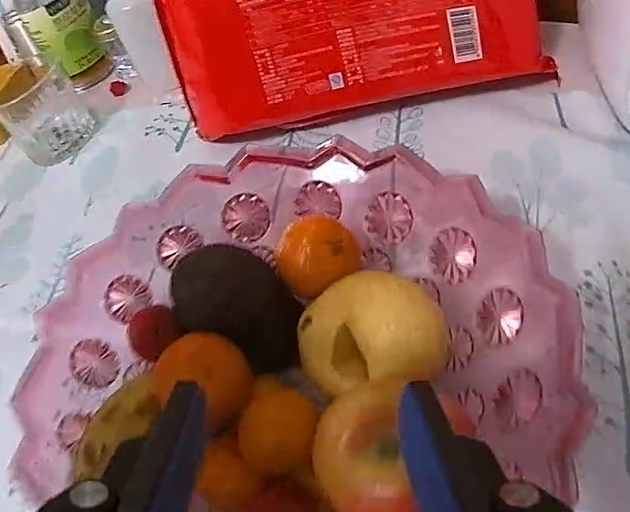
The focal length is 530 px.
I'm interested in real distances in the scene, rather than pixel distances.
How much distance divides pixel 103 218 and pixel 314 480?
28.2 cm

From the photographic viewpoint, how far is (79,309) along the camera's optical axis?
0.28m

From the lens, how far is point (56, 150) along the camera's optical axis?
45.2 centimetres

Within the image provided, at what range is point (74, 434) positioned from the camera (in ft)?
0.79

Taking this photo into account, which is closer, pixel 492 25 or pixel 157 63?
pixel 492 25

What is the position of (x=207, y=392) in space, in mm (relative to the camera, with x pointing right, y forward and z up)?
(-49, 229, -62)

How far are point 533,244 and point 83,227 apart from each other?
0.34 meters

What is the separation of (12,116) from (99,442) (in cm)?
33.6

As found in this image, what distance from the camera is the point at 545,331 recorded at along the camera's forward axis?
21.8 centimetres

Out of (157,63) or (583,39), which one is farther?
(157,63)

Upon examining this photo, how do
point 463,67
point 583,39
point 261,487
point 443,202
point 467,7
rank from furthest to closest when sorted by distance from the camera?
point 583,39
point 463,67
point 467,7
point 443,202
point 261,487

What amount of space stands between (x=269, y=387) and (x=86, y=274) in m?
0.13

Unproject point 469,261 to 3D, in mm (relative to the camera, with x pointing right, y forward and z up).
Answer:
(79, 260, -3)

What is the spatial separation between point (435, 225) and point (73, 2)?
0.44m

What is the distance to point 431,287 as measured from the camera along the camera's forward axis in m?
0.28

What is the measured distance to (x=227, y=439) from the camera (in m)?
0.24

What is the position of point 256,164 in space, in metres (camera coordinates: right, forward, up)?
(-0.034, 0.303, 0.054)

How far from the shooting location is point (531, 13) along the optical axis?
34.7 centimetres

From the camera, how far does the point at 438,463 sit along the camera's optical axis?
0.293ft

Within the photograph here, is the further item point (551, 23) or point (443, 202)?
point (551, 23)

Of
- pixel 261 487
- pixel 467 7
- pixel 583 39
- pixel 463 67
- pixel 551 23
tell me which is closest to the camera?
pixel 261 487

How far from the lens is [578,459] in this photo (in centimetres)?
23.2

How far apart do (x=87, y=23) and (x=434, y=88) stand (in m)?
0.37
